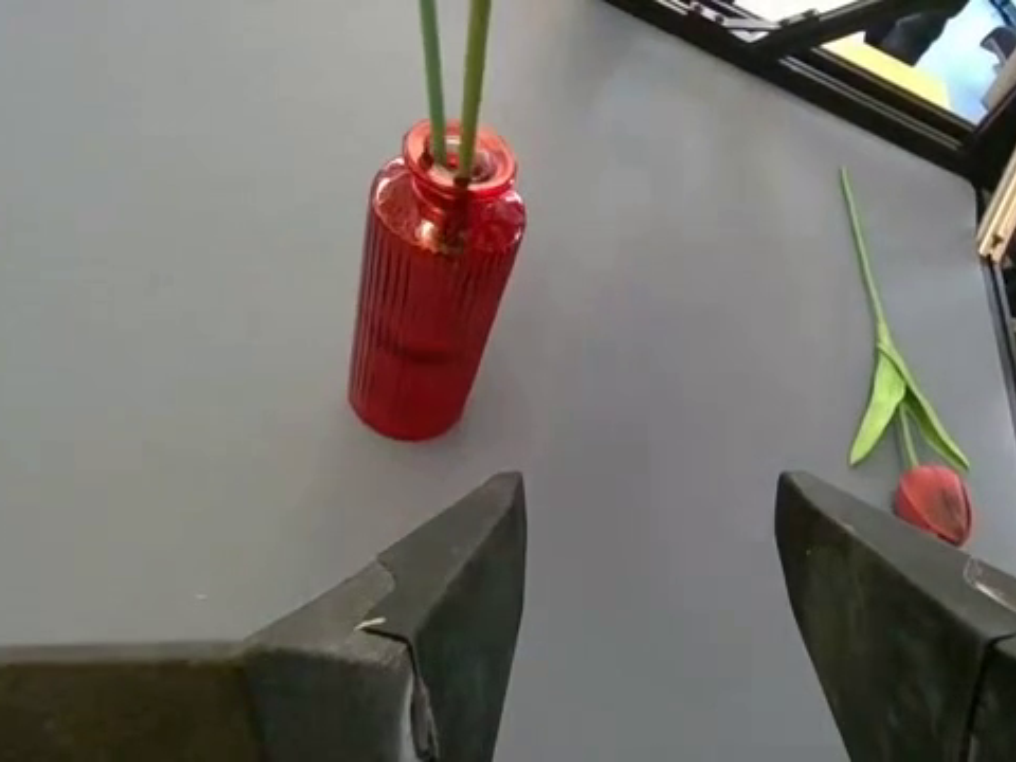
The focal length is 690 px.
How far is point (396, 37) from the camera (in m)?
0.46
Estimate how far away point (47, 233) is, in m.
0.29
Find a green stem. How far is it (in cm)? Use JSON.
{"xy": [466, 119], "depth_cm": 20.0}
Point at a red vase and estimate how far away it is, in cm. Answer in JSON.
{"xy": [443, 223], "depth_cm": 21.1}
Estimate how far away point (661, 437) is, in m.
0.34
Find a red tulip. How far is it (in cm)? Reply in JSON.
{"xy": [932, 504], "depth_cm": 34.5}
